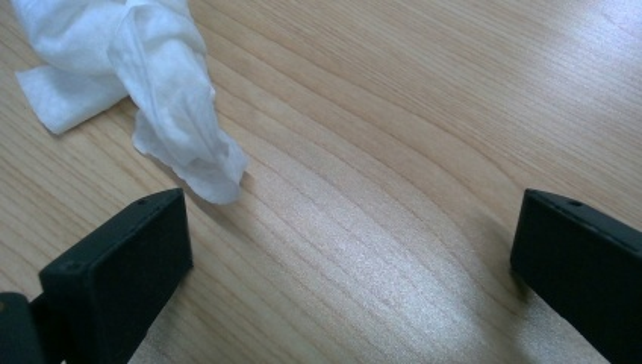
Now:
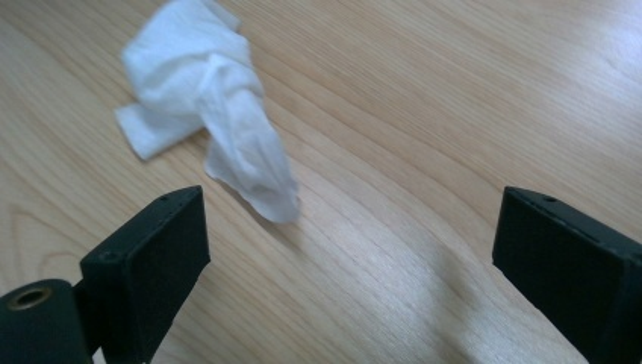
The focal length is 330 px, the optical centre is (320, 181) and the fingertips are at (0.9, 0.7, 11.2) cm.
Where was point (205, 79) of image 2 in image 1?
[118, 22]
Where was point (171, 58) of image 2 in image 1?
out of view
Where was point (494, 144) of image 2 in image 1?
[482, 107]
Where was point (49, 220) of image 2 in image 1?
out of view
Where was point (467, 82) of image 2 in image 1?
[448, 39]
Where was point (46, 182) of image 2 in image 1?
out of view
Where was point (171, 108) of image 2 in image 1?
[80, 63]
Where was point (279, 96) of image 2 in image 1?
[229, 57]
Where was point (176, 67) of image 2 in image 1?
[83, 9]
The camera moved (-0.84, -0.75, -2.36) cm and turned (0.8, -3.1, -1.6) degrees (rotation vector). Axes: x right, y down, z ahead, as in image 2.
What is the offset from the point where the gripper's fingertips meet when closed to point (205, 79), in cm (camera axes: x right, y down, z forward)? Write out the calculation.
Match in image 1: (118, 22)
Lens distortion: small
Corrected for the turn = (118, 22) rotated by (-0.8, 3.1, 1.6) degrees = (147, 27)
Disparity in x = 147 - 205 = -58 px
Pixels from centre = 147 - 320 = -173 px
Depth = (focal length * move right - pixels from centre * move ahead) / disparity = (330 * (-0.84) - (-173) * (-2.36)) / (-58) = (-277.2 - 408.28) / (-58) = -685.48 / (-58) = 11.8 cm
Right of the camera = (x - centre x) * depth / focal length = (205 - 320) * 11.8 / 330 = -4.1 cm
Down from the camera = (y - centre y) * depth / focal length = (79 - 181) * 11.8 / 330 = -3.6 cm
From the fingertips = (right, down, depth) - fingertips = (-4.1, -3.6, 11.8) - (0.9, 0.7, 11.2) = (-5.0, -4.3, 0.6) cm
Between the fingers? no
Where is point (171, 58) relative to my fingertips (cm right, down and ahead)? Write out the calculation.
Match in image 1: out of view, so can't triangulate
Depth ~ 12.1 cm
Right of the camera = (x - centre x) * depth / focal length = (171 - 320) * 12.1 / 330 = -5.5 cm
Down from the camera = (y - centre y) * depth / focal length = (58 - 181) * 12.1 / 330 = -4.5 cm
From the fingertips = (right, down, depth) - fingertips = (-5.5, -4.5, 12.1) - (0.9, 0.7, 11.2) = (-6.4, -5.2, 0.9) cm
Between the fingers? no
